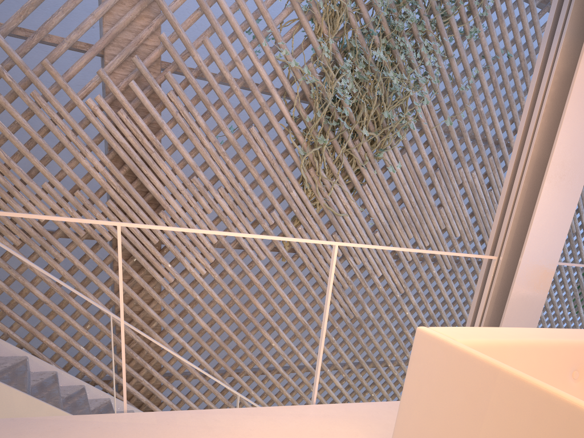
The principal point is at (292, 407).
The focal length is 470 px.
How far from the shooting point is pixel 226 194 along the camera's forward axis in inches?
96.6

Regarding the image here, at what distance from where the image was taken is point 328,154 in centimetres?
261

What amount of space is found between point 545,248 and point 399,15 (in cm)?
188

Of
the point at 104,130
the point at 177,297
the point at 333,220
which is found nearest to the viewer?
the point at 104,130

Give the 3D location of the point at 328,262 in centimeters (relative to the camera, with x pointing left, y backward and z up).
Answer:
(-22, -288, 89)

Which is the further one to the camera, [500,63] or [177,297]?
[500,63]

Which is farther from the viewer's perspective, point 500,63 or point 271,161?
point 500,63

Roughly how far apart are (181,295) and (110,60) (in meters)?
1.08

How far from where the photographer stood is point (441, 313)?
11.4 feet

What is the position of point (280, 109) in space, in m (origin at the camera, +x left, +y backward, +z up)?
(0.06, -2.41, 1.53)

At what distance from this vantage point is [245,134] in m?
2.38

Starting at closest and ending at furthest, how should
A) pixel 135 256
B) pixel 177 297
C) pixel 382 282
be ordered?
pixel 135 256 < pixel 177 297 < pixel 382 282

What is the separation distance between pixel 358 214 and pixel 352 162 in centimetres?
28

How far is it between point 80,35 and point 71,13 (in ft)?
5.08

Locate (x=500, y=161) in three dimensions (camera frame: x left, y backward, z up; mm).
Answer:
(-1425, -3209, 1686)

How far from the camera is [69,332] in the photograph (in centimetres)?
386

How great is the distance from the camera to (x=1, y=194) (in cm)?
204

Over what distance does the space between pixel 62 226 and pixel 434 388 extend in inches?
78.1

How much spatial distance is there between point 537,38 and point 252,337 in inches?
101

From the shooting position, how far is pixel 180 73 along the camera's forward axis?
2.27m

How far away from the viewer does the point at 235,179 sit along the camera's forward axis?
2.45 meters

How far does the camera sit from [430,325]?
3.56 m

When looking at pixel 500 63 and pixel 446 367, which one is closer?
pixel 446 367
